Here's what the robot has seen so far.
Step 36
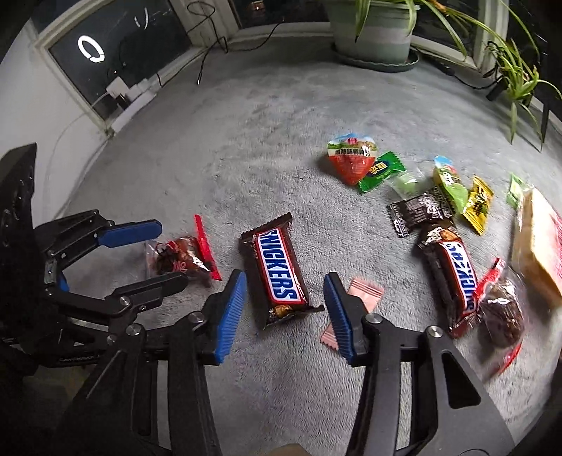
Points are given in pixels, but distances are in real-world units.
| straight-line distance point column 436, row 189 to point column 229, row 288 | 16 centimeters. |
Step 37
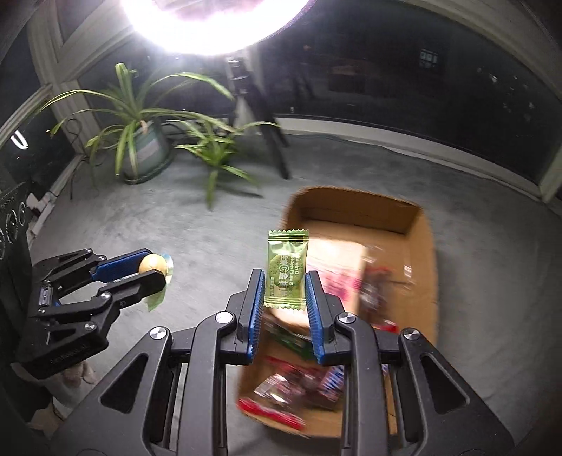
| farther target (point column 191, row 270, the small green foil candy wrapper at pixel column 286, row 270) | Point column 191, row 270. |
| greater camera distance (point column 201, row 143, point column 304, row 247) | Point column 201, row 143. |
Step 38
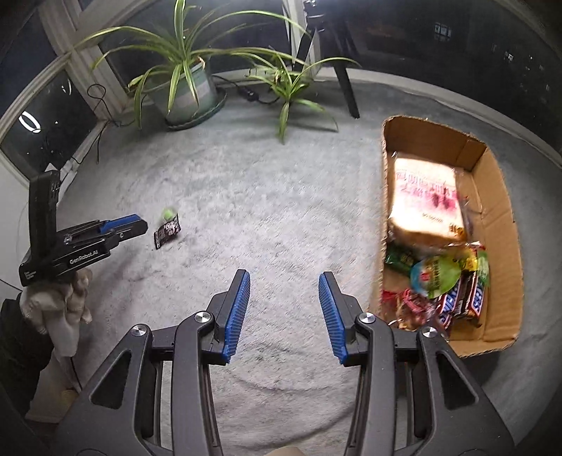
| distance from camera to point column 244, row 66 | 43 centimeters. |
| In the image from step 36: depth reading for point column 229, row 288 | 10 centimeters. |
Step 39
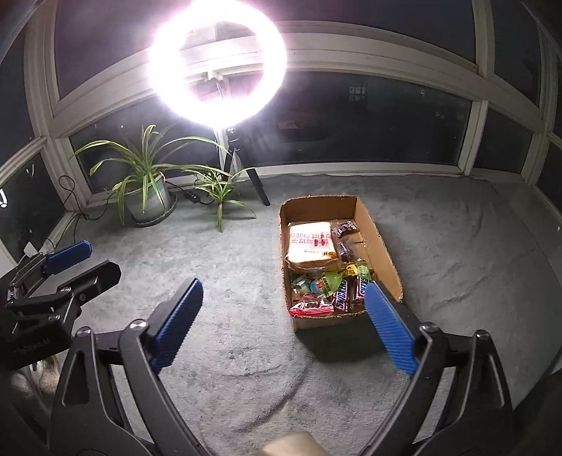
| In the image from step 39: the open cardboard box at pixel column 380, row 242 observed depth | 34 centimeters. |
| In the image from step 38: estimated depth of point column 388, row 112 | 32 centimeters. |
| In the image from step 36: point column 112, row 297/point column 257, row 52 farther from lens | Point column 257, row 52. |
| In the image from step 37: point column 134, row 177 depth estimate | 39 centimeters. |
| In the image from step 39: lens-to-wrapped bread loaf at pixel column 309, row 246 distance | 36 centimeters. |
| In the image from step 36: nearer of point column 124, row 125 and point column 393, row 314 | Point column 393, row 314. |
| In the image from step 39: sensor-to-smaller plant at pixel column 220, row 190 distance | 47 centimeters. |
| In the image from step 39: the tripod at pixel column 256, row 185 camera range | 51 centimeters. |
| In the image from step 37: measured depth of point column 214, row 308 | 24 centimeters. |
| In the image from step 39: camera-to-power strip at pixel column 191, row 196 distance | 58 centimeters. |
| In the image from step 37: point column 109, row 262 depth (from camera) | 13 centimeters. |
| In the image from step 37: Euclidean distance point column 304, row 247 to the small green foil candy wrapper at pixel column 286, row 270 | 2 centimeters. |
